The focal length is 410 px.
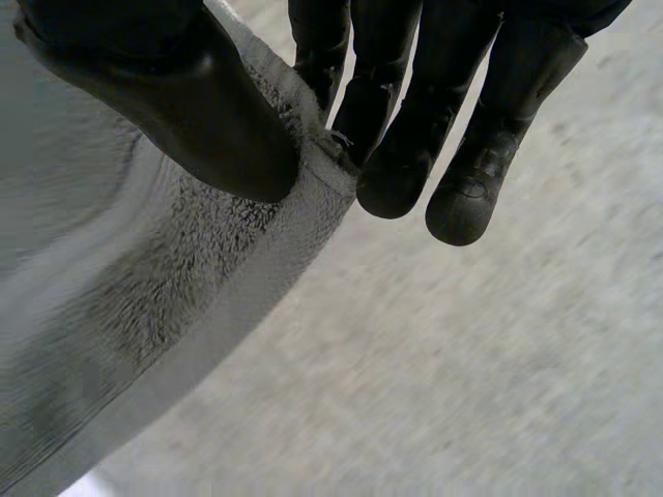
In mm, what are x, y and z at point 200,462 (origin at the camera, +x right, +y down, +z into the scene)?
(-180, 307, 571)

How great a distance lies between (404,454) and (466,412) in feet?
0.354

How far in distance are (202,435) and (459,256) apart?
1.470 feet

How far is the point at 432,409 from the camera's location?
58.7cm

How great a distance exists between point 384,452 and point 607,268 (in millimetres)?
425

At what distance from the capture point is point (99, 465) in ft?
1.861

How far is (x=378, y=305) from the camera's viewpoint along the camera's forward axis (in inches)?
23.23

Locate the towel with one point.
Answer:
[123,311]

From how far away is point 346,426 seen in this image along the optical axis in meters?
0.582

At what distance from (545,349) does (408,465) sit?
0.857 ft

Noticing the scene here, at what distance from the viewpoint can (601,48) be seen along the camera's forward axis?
24.12 inches

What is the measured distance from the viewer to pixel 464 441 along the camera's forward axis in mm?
588

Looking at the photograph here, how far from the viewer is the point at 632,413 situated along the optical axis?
0.595 metres

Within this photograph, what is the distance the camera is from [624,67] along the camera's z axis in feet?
2.000

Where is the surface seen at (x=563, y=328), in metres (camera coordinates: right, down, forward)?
(0.346, 0.123, 0.597)
